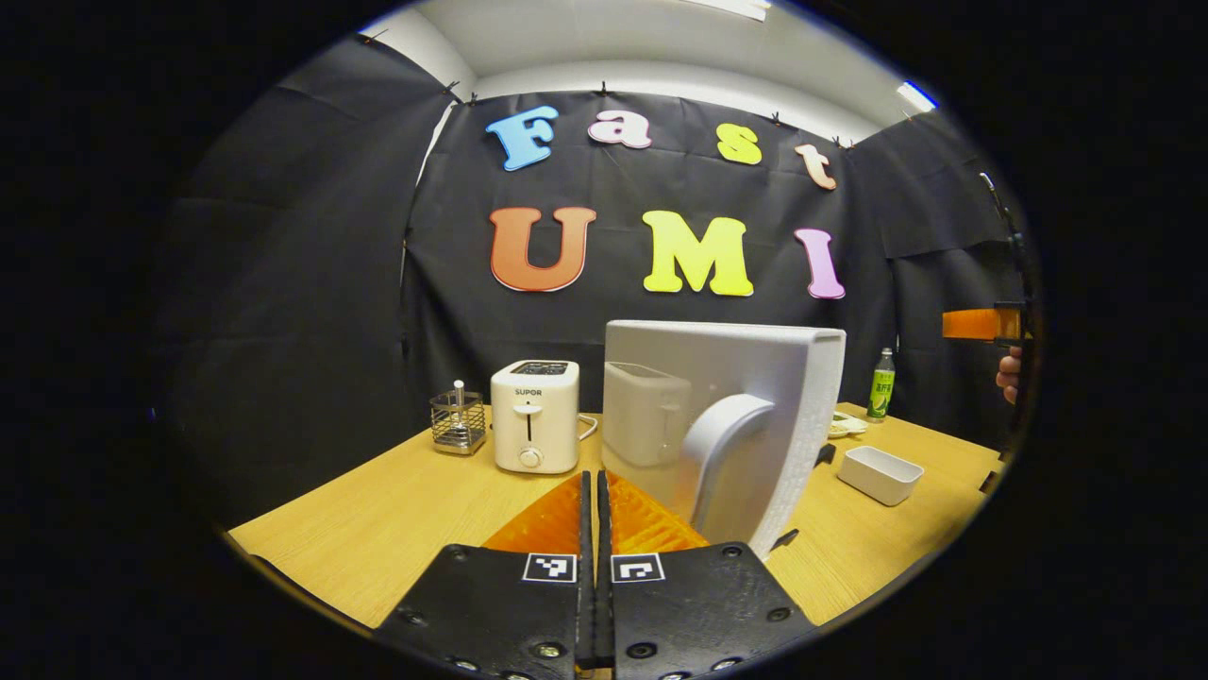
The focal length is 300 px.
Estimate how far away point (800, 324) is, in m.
0.779
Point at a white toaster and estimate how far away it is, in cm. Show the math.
Position in the image: (534, 385)
Opposite edges: (491, 416), (577, 417)
Size in the image = √((577 − 491)² + (417 − 416)²) = 86 px
Physical size ≈ 11.3 cm
Distance from the camera = focal length × physical size ÷ size in the image = 300 × 11.3 ÷ 86 = 39.4 cm
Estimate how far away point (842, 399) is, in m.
0.749
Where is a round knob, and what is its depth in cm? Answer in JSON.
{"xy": [530, 456], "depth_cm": 36.2}
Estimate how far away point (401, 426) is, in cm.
67.0
